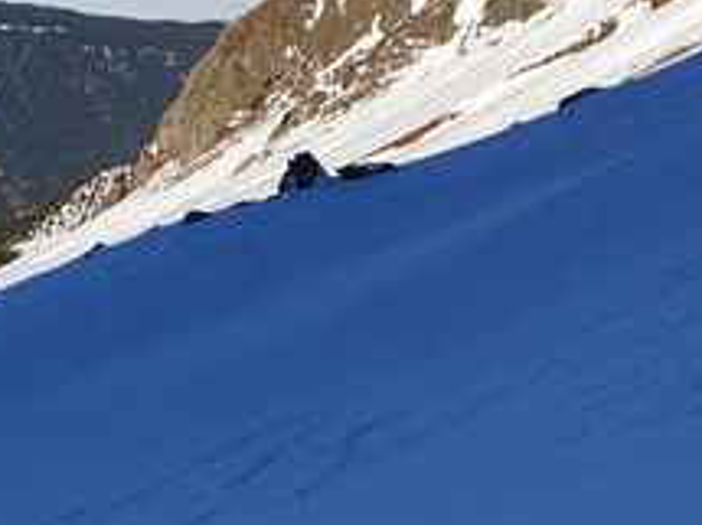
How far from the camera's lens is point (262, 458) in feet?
75.1

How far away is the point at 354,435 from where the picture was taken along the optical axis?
21.8 metres

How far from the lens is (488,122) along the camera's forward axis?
77.5 m

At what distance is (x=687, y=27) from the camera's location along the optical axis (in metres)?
87.5
